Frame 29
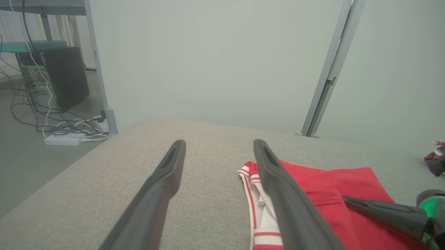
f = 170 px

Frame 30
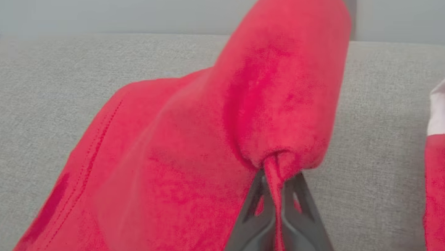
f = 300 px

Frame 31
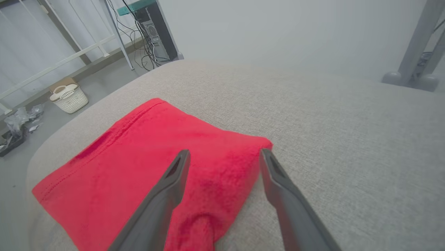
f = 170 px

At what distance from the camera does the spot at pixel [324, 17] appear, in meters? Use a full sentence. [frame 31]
The scene depth at the spot at pixel [324, 17] is 0.443 m.
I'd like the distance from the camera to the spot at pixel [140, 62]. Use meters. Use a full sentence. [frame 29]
The distance between the lens and the spot at pixel [140, 62] is 0.706 m.
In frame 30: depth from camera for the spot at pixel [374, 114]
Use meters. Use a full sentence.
The camera sees the spot at pixel [374, 114] at a depth of 0.199 m.
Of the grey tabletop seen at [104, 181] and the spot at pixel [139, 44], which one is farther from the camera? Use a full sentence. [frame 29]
Between the spot at pixel [139, 44] and the grey tabletop seen at [104, 181], the greater distance from the camera belongs to the spot at pixel [139, 44].
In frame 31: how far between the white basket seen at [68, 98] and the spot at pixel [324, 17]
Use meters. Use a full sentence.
The white basket seen at [68, 98] and the spot at pixel [324, 17] are 1.436 m apart.
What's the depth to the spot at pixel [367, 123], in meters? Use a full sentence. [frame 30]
Judging by eye, the spot at pixel [367, 123] is 0.196 m from the camera.
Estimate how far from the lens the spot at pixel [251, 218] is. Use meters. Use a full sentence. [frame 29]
Looking through the camera, the spot at pixel [251, 218] is about 0.225 m away.
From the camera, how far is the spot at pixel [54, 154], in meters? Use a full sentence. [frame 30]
The estimated depth of the spot at pixel [54, 154] from the camera is 0.276 m.
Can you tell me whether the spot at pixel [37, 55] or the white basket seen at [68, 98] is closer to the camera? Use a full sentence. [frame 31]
Of the white basket seen at [68, 98] and the spot at pixel [37, 55], the one nearer the lens is the white basket seen at [68, 98].
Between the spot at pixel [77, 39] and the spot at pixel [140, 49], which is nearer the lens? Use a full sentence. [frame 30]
In the comparison between the spot at pixel [140, 49] and the spot at pixel [77, 39], the closer to the camera is the spot at pixel [140, 49].
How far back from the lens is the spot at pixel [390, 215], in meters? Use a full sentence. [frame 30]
The distance from the camera to the spot at pixel [390, 215] is 0.158 m.
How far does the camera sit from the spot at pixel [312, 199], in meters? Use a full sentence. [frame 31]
The image puts the spot at pixel [312, 199] at a depth of 0.138 m.
